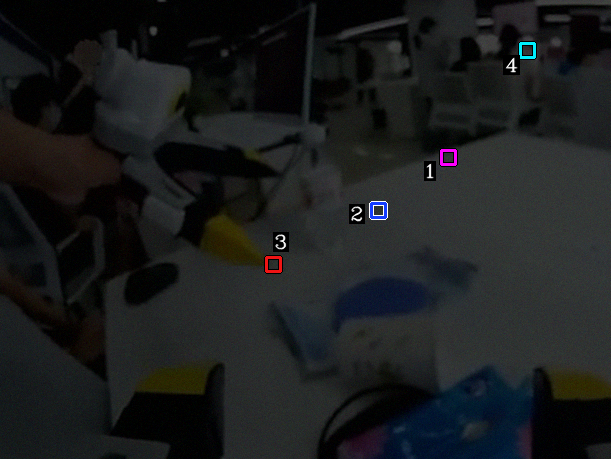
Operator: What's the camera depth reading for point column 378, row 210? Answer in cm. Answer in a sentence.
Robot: It's 60.9 centimetres away.
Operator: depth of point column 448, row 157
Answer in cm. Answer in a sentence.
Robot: I'd estimate 82.2 centimetres.
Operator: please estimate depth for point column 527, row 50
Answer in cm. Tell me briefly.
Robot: Estimated at 211.1 centimetres.
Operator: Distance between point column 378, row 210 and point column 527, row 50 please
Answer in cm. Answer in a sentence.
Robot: I'd say 260.5 centimetres.
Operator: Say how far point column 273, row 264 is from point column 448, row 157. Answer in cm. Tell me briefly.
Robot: Close to 56.5 centimetres.
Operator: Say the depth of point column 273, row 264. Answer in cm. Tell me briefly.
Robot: Somewhere near 50.7 centimetres.
